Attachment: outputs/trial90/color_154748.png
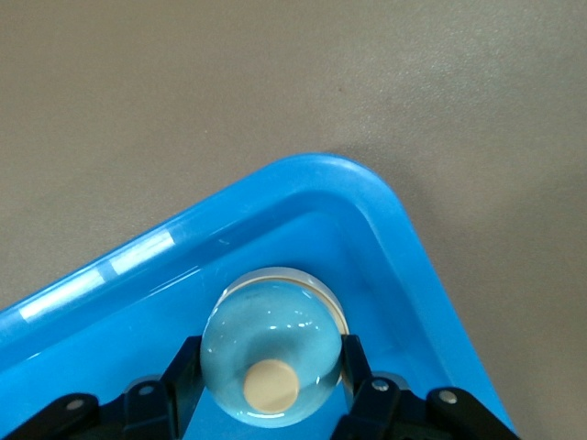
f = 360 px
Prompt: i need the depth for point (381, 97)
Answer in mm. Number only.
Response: 157

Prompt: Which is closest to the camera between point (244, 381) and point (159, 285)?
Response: point (244, 381)

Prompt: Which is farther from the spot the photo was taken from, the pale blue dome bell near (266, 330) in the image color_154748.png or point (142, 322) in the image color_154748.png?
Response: point (142, 322) in the image color_154748.png

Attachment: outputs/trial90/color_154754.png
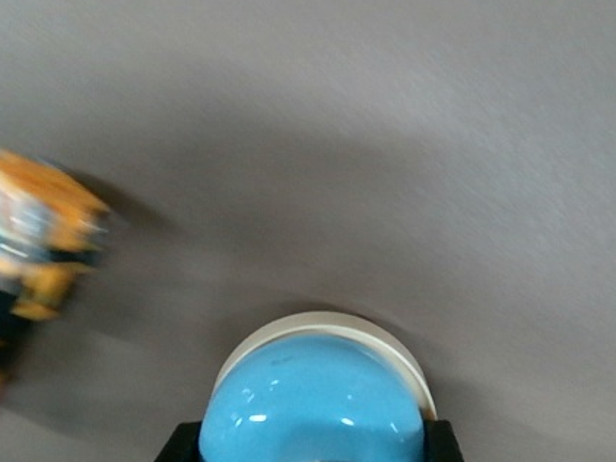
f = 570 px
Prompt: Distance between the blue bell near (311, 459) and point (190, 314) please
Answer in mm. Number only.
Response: 65

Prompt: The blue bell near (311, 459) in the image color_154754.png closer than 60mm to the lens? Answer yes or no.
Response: no

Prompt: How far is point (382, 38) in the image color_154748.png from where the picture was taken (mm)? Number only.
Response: 155

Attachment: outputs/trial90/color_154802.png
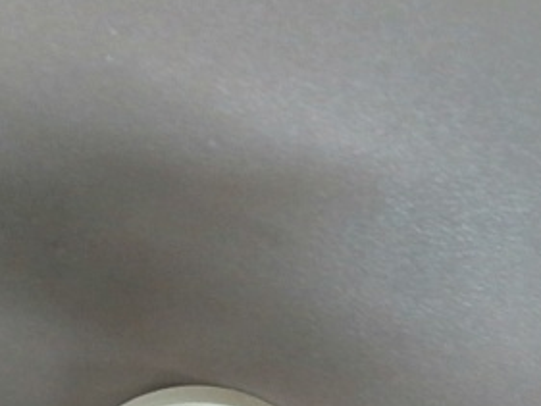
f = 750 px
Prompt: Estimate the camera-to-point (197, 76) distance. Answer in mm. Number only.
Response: 155

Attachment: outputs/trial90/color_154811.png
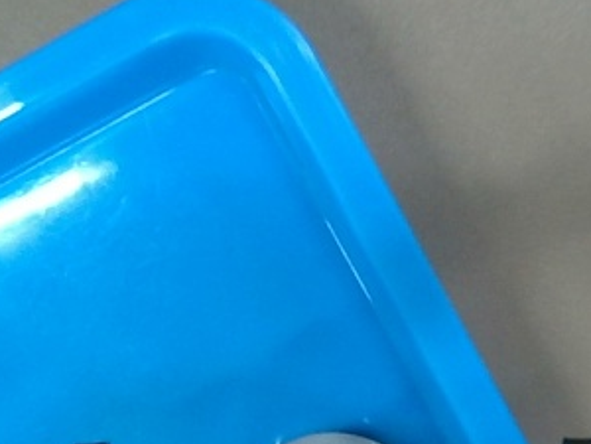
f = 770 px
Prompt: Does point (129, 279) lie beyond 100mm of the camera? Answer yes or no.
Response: yes

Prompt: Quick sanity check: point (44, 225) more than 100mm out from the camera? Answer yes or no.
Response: yes

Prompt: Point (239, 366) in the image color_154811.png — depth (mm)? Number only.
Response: 255

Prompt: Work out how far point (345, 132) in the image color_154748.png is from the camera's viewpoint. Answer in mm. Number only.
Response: 160

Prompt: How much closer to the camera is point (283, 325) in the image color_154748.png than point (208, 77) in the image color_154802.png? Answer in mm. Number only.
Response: 26

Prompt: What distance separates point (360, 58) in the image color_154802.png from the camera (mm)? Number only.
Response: 157

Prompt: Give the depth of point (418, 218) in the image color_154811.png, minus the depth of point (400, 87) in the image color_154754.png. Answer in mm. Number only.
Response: 80

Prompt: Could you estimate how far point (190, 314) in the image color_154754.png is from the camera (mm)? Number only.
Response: 172

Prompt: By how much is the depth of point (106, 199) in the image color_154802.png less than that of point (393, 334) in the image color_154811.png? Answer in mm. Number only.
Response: 82

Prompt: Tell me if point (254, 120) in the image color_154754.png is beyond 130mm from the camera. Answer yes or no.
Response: yes

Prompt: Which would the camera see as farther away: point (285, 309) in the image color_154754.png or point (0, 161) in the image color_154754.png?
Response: point (285, 309) in the image color_154754.png

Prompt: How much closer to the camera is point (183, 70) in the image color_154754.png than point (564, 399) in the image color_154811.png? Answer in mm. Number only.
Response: 83

